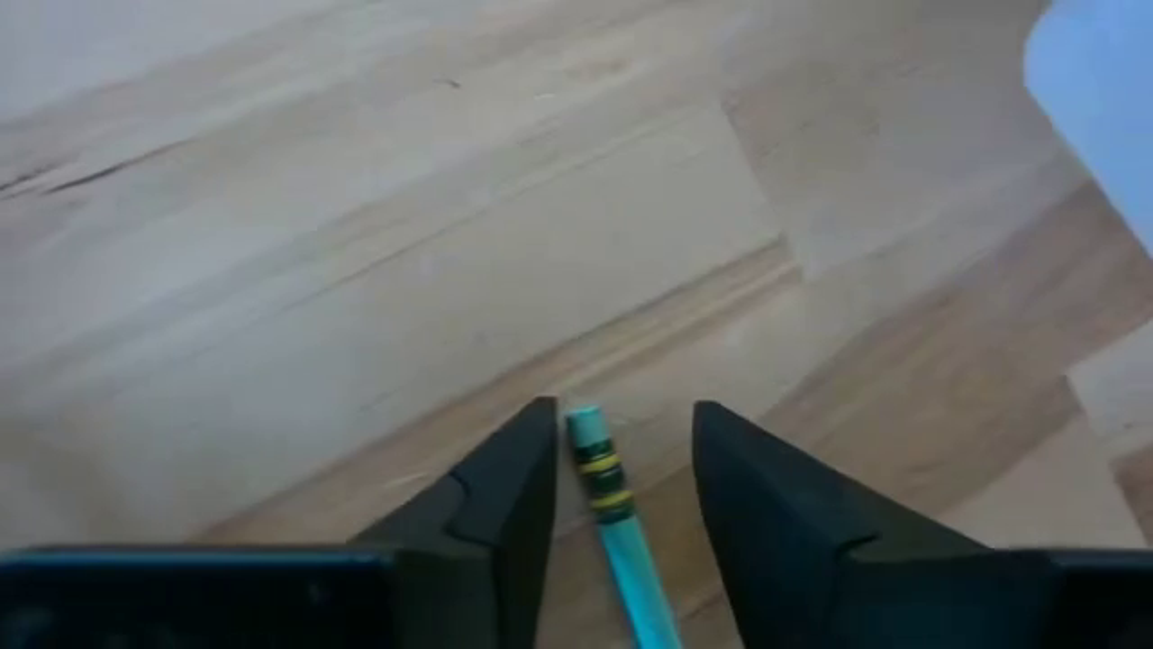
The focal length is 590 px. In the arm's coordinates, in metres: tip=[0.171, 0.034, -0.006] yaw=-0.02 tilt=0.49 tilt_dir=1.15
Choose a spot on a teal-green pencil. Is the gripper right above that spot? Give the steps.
Teal-green pencil: at (609, 511)
Going straight down, the gripper lands at: (632, 430)
Gap right in the picture ≈ -0.005 m
Gap up in the picture ≈ -0.015 m
Picture right, in the arm's axes = (cos(yaw), sin(yaw)) = (cos(-0.02), sin(-0.02)) = (1.000, -0.020)
Picture up, in the arm's axes = (-sin(yaw), cos(yaw)) = (0.020, 1.000)
Move = gap right × picture right + gap up × picture up = -0.005 × (1.000, -0.020) + (-0.015) × (0.020, 1.000) = (-0.005, -0.015) m
New position = tip + move = (0.171, 0.034) + (-0.005, -0.015) = (0.166, 0.019) m
Length of the move = √((-0.005)² + (-0.015)²) = 0.016 m
Lined up (within 0.02 m)? 0.016 < 0.02, so yes
